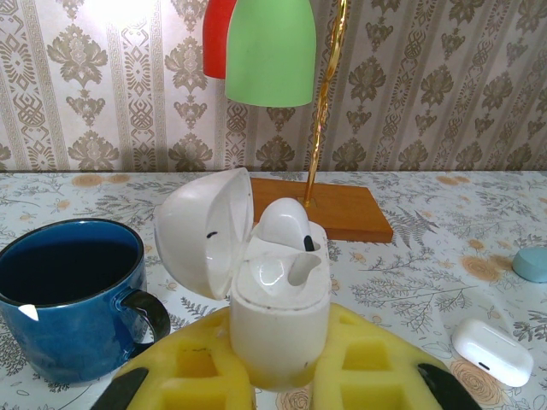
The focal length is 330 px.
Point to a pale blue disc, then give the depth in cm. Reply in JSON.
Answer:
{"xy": [534, 263], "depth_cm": 39.0}

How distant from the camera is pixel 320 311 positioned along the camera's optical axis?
6.1cm

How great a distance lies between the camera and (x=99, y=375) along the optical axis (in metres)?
0.234

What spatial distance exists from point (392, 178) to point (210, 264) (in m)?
0.596

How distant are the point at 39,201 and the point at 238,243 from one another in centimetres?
44.7

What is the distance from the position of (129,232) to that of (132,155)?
302 mm

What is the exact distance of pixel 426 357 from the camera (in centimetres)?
6.3

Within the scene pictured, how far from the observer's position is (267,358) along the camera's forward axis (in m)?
0.062

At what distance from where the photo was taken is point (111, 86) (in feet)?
1.502

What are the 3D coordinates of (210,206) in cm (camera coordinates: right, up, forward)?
(-1.3, 0.0, 6.7)

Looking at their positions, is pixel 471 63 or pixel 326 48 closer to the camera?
pixel 326 48

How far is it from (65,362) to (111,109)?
0.366 meters

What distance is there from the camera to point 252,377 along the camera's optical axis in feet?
0.214

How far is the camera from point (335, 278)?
0.361 m

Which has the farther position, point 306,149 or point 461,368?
point 306,149

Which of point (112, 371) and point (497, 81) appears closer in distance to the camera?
point (112, 371)

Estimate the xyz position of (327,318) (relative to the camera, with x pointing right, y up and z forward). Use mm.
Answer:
(10, -22, 65)

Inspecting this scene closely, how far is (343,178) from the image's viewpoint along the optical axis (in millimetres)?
586

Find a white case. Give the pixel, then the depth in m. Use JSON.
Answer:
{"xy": [278, 295], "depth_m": 0.063}
